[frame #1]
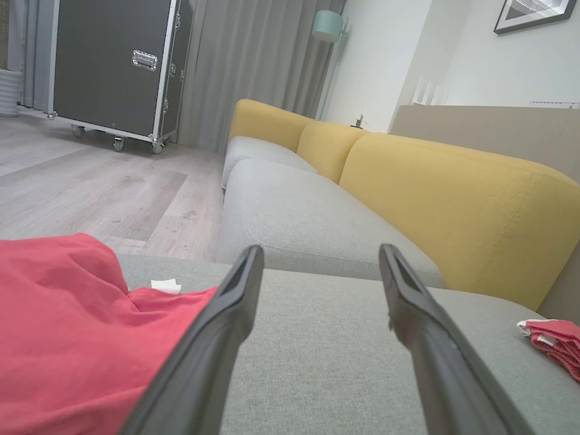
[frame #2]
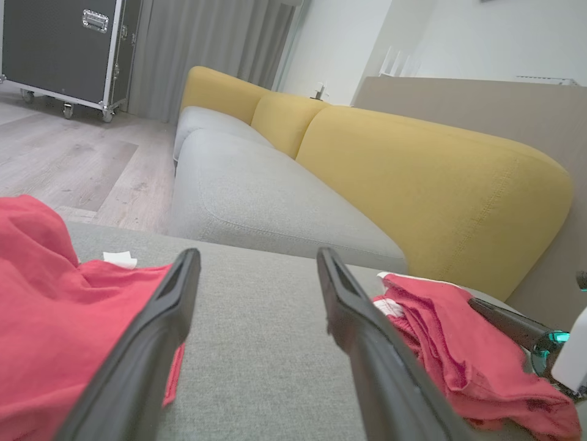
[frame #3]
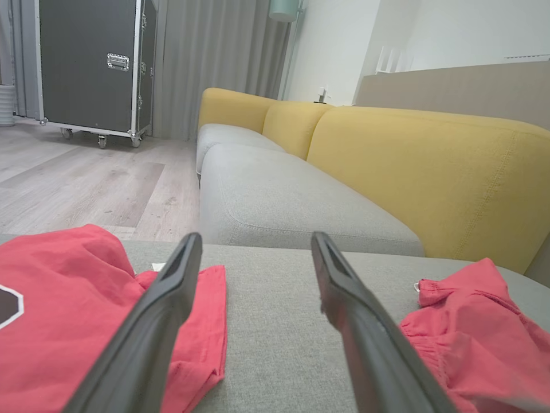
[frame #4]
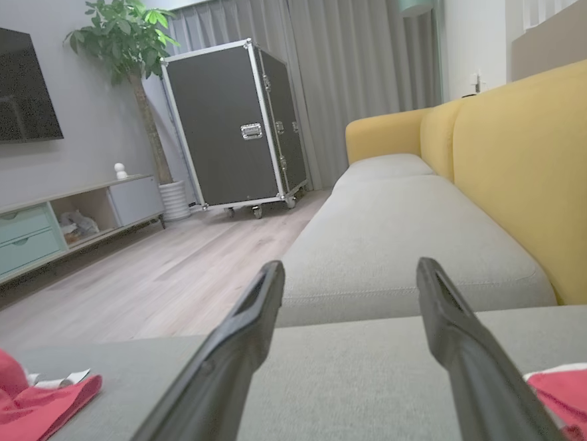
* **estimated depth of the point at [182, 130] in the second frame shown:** 1637 mm
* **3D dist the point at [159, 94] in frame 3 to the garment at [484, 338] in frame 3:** 3606 mm
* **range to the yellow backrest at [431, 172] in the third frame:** 842 mm
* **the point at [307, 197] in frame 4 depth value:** 3276 mm
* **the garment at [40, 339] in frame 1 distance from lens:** 181 mm
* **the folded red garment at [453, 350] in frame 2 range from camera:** 250 mm
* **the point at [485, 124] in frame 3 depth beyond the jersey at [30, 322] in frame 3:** 602 mm
